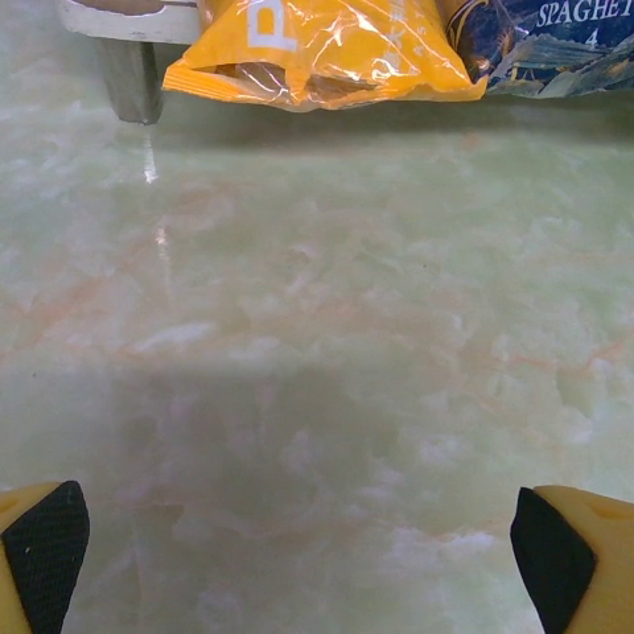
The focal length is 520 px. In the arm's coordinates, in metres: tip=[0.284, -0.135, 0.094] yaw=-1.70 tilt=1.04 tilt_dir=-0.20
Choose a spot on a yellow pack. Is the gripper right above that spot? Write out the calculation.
Yellow pack: pixel (322, 45)
Going straight down, the gripper lands at: (270, 536)
Error right in the image: about 0.003 m
Error up in the image: about 0.114 m
Image right, in the arm's axes = (cos(yaw), sin(yaw)) = (cos(-1.70), sin(-1.70)) = (-0.129, -0.992)
Image up, in the arm's axes = (-sin(yaw), cos(yaw)) = (0.992, -0.129)
Move = error right * image right + error up * image up = 0.003 * (-0.129, -0.992) + 0.114 * (0.992, -0.129) = (0.113, -0.018) m
Goal = tip + move = (0.284, -0.135) + (0.113, -0.018) = (0.397, -0.153) m
Length of the move = sqrt(0.113^2 + (-0.018)^2) = 0.114 m
Lined up (within 0.02 m)? 0.114 >= 0.02, so no
